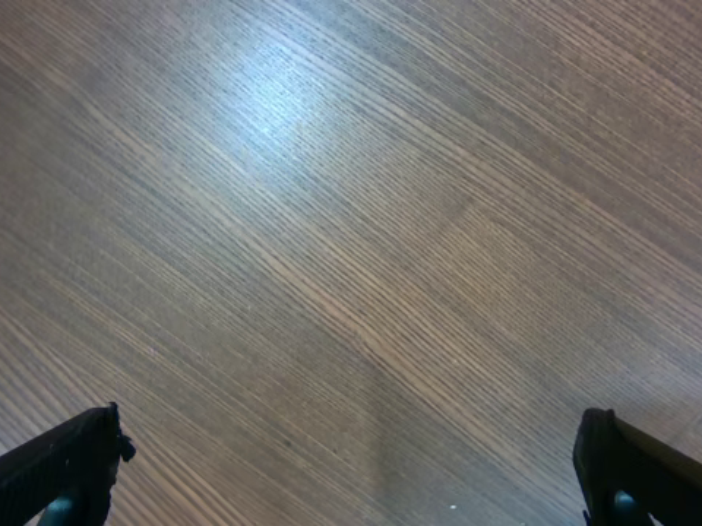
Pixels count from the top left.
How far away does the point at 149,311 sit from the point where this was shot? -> The camera sees the point at 149,311 at a depth of 27.4 centimetres.
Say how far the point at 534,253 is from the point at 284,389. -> The 3D distance between the point at 534,253 and the point at 284,389 comes to 15.6 centimetres.
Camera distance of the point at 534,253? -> The point at 534,253 sits 24.8 centimetres from the camera.
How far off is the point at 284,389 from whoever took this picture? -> Looking through the camera, the point at 284,389 is about 26.9 centimetres away.
